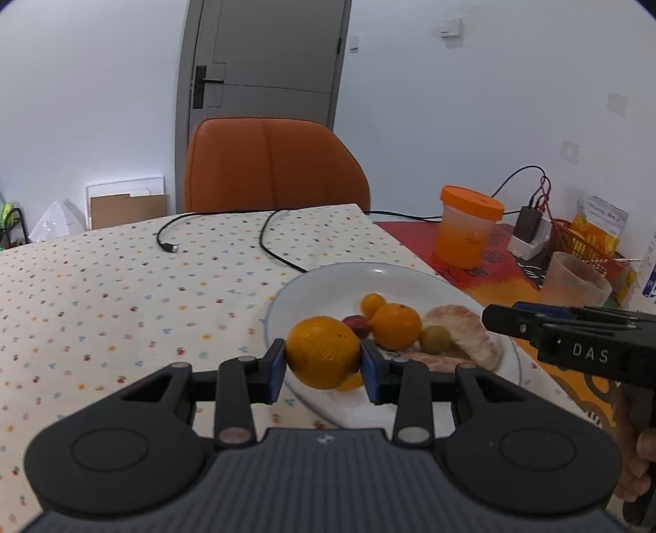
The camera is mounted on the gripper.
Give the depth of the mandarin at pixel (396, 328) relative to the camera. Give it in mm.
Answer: 243mm.
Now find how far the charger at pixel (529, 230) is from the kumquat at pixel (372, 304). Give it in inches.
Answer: 17.2in.
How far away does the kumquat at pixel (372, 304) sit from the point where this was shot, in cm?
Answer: 27.8cm.
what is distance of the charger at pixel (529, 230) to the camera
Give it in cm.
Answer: 50.1cm.
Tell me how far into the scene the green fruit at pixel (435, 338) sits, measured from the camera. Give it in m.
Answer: 0.245m.
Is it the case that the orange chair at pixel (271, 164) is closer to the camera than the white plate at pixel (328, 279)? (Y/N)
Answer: N.
